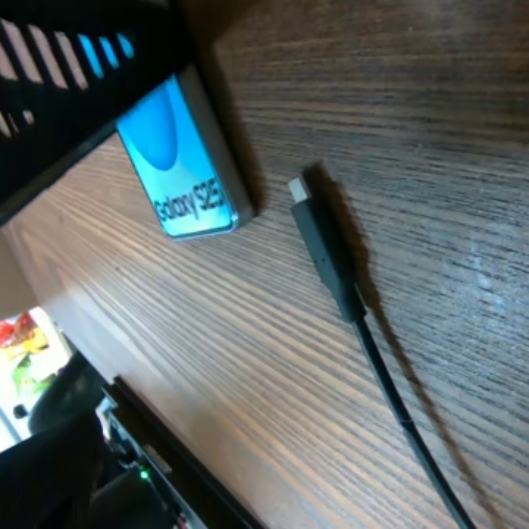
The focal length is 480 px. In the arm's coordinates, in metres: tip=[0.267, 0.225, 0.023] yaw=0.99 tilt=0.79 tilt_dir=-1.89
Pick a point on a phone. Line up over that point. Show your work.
Phone: pixel (184, 162)
Going straight down, the gripper lands at: (437, 344)
Offset right in the picture ≈ -0.091 m
Offset up in the picture ≈ 0.023 m
Picture right, in the arm's axes = (cos(yaw), sin(yaw)) = (cos(0.99), sin(0.99)) = (0.549, 0.836)
Picture up, in the arm's axes = (-sin(yaw), cos(yaw)) = (-0.836, 0.549)
Move = offset right · picture right + offset up · picture up = -0.091 · (0.549, 0.836) + 0.023 · (-0.836, 0.549) = (-0.069, -0.063) m
New position = tip + move = (0.267, 0.225) + (-0.069, -0.063) = (0.198, 0.162) m
Length of the move = √((-0.069)² + (-0.063)²) = 0.093 m
Already lined up (within 0.02 m)? 0.093 ≥ 0.02, so no
